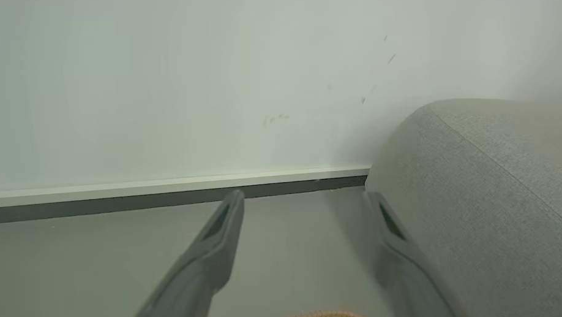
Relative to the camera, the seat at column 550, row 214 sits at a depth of 32cm.
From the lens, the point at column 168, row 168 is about 56cm away.
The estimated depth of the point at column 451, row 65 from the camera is 63cm.
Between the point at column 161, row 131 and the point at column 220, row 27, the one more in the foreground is the point at column 220, row 27.
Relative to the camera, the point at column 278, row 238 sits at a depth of 60cm.
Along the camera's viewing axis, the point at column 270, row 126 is 58cm out.
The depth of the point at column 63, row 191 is 51cm.
